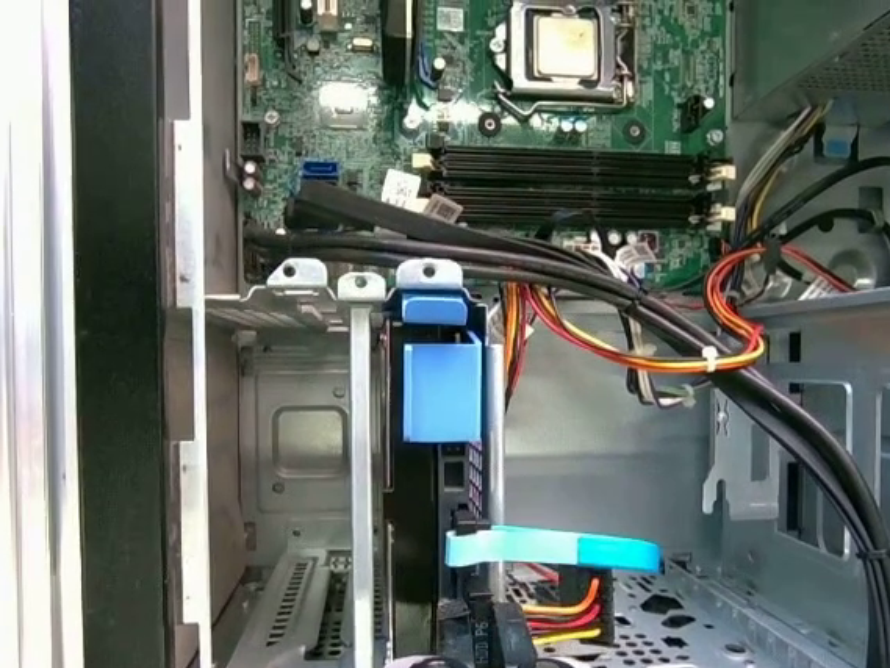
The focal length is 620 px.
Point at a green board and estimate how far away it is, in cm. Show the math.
Pixel: (679, 32)
Edges: (241, 113), (723, 113)
Size in the image = 723 - 241 = 482 px
Actual size: about 24.3 cm
Distance = focal length * actual size / size in the image = 620 * 24.3 / 482 = 31.3 cm
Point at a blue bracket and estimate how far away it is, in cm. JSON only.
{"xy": [501, 543], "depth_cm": 15.9}
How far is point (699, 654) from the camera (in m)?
0.238
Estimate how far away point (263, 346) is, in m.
0.308
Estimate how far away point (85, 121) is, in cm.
13.6
